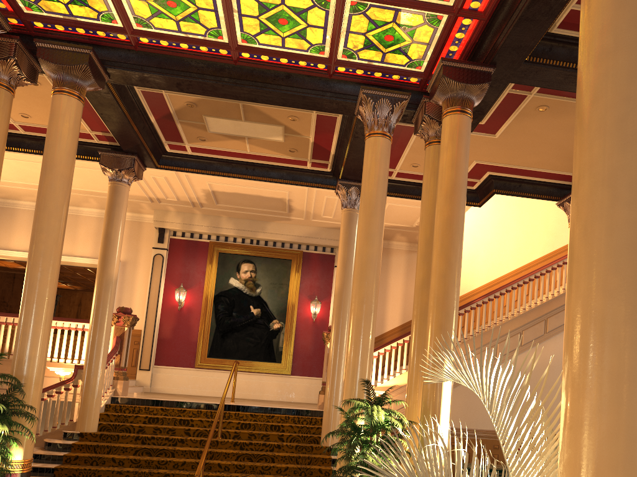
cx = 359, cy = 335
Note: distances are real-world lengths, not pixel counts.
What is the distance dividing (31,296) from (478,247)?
1228cm

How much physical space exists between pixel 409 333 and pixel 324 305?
407 cm

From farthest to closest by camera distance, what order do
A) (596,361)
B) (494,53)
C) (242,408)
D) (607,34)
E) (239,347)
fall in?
(239,347) → (242,408) → (494,53) → (607,34) → (596,361)

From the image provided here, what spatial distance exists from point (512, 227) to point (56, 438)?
12.9m

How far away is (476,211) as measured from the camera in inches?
634

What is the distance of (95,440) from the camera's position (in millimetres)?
9237

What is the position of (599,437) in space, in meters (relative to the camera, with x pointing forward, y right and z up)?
(1.28, 0.57, -0.24)

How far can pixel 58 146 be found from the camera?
6.55m

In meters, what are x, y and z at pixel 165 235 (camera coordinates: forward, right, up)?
(14.49, -5.29, 2.66)

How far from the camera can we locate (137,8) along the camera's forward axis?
6.23m

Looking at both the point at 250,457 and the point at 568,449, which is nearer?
the point at 568,449

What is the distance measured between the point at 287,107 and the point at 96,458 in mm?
6154

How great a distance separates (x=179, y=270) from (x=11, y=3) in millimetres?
8621

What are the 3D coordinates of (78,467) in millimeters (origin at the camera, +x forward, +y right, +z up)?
(8422, -4369, -2069)

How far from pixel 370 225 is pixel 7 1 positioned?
16.1 feet

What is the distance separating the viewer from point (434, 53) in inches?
260

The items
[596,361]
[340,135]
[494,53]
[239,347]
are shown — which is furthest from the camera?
[239,347]

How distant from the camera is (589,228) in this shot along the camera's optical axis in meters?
1.38

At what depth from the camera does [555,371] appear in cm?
1200

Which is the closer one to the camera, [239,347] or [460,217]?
[460,217]

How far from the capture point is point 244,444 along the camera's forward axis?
9.56m

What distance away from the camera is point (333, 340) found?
32.9 ft

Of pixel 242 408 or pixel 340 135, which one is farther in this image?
pixel 242 408
